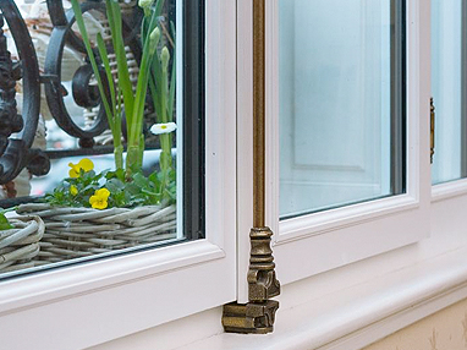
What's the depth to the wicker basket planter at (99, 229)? It's 1.94 m away.
